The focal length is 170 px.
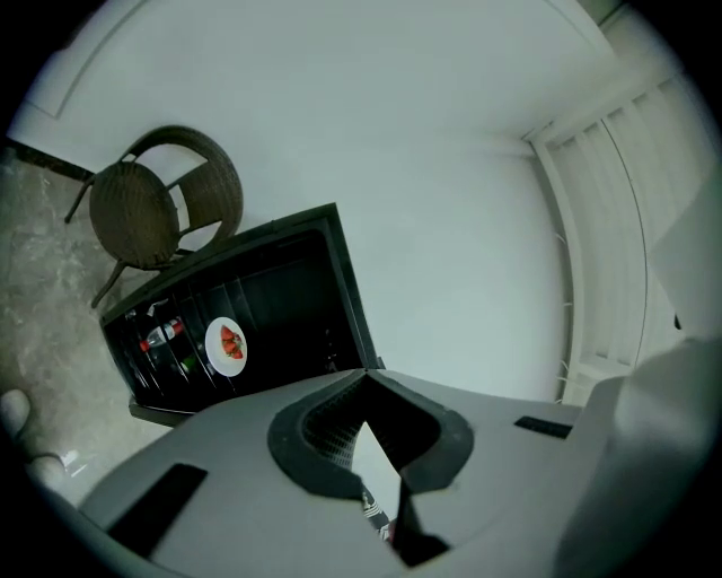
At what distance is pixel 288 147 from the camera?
69.2 cm

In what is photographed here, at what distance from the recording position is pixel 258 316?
1.812 feet

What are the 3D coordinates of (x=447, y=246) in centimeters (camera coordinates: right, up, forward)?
(46.5, 22.6, 86.3)

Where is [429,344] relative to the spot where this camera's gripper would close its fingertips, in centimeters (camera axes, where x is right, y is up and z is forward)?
(37.4, -27.2, 79.7)

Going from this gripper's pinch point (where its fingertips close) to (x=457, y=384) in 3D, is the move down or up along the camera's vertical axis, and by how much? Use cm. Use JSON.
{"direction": "down", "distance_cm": 57.4}

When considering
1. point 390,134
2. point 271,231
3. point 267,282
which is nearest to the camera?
point 271,231

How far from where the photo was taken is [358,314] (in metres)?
0.302

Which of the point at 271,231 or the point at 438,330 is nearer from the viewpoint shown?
the point at 271,231

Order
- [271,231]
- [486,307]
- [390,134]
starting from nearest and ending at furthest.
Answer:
[271,231]
[390,134]
[486,307]

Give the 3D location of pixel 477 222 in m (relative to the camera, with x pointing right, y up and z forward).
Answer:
(0.683, 0.385, 0.860)

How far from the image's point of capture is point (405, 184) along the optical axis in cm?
81.1

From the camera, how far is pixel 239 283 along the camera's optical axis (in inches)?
20.77

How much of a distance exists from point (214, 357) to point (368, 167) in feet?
3.266

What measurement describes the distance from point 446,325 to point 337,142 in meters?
1.169

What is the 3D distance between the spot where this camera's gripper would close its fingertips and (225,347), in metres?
0.440

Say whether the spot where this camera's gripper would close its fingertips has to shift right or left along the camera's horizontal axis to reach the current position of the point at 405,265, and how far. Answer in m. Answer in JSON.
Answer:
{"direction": "right", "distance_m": 0.216}

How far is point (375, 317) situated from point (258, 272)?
1.917 feet

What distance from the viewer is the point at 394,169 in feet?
2.606

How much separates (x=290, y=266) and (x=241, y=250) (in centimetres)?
28.4

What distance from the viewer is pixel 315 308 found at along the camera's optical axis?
1.862ft

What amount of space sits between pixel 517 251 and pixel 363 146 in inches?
45.44

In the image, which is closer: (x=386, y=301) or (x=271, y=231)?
(x=271, y=231)

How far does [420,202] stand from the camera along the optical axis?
0.829m

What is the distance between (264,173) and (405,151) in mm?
767

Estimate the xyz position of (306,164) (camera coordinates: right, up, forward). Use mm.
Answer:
(-287, 635, 738)

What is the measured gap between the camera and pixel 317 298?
0.564m

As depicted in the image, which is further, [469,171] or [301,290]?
[469,171]
